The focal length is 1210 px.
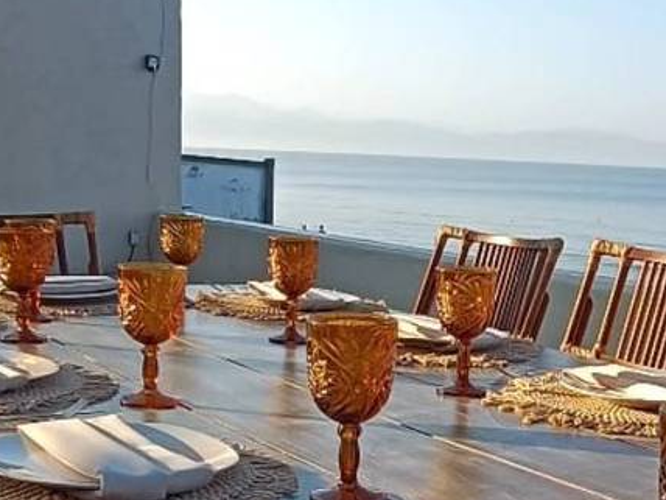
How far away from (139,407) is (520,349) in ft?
2.53

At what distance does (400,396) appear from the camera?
1.75 metres

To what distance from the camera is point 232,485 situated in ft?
4.08

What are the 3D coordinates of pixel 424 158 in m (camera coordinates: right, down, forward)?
(5.50, -5.54, 72.83)

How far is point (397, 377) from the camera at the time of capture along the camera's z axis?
6.21 feet

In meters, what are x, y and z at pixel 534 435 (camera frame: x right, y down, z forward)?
(0.26, 0.23, 1.54)

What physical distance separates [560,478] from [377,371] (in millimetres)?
296

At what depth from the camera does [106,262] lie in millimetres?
6408

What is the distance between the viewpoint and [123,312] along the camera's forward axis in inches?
62.9

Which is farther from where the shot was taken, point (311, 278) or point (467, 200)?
point (467, 200)

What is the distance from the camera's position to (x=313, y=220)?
27.9 metres

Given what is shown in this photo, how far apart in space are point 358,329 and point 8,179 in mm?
5210

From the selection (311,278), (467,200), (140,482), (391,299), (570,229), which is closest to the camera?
(140,482)

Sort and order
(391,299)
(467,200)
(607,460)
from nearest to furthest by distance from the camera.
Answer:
(607,460) → (391,299) → (467,200)

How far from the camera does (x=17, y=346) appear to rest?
2100mm

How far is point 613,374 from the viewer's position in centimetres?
179

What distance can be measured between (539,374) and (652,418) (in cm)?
31

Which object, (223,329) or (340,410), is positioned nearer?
(340,410)

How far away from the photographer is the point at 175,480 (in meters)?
1.19

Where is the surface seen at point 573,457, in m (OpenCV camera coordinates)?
(0.28, 0.24, 1.43)

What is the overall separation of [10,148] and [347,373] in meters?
5.22

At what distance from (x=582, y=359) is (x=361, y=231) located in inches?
894

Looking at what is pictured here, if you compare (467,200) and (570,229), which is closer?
(570,229)
